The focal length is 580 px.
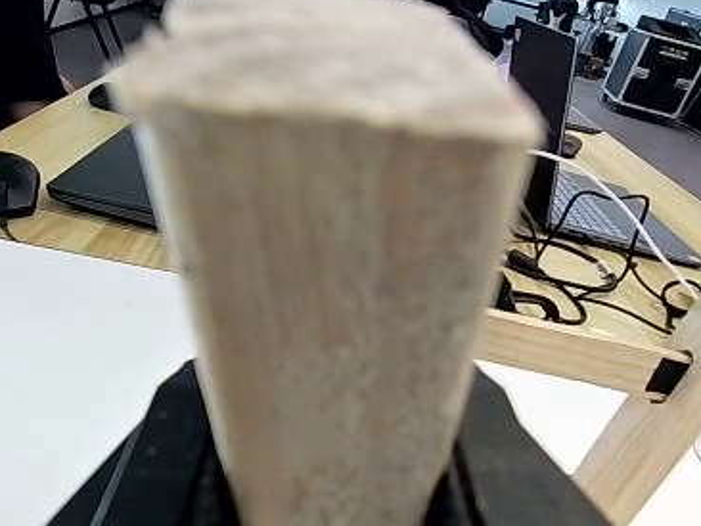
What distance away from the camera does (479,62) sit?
0.185 feet

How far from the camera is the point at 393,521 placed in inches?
2.48

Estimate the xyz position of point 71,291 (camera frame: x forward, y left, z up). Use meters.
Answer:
(0.443, 0.215, -0.022)

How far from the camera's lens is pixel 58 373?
14.15 inches

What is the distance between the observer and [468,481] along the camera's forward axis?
5.9cm

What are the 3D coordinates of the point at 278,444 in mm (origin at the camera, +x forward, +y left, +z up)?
(58, 8, -19)

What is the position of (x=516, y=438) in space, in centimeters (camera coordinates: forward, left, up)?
(6.4, -1.9, -2.0)

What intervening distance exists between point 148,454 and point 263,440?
0.014 m

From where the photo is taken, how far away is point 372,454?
0.059 metres

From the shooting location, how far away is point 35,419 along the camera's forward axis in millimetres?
323

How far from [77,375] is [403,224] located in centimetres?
36.8

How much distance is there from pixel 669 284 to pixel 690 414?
0.575m

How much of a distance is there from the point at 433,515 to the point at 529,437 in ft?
0.046

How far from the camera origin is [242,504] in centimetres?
6.3

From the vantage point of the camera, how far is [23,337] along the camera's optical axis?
0.382 m

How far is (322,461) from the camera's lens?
5.9 cm

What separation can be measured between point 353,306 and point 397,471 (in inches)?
0.77

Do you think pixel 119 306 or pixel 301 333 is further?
pixel 119 306

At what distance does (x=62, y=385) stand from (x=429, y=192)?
0.364 metres
